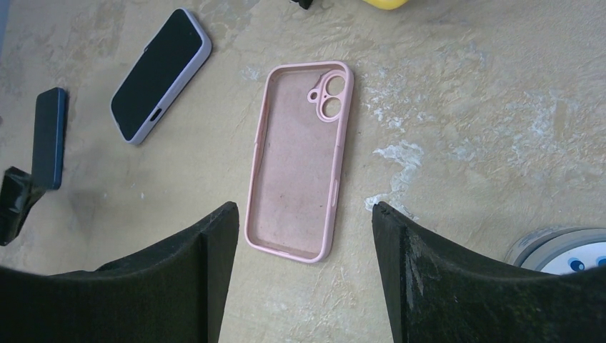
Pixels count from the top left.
What is the remaining forward travel for the fingers to reach the pink case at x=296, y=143? Give it in cm. Round it. about 10 centimeters
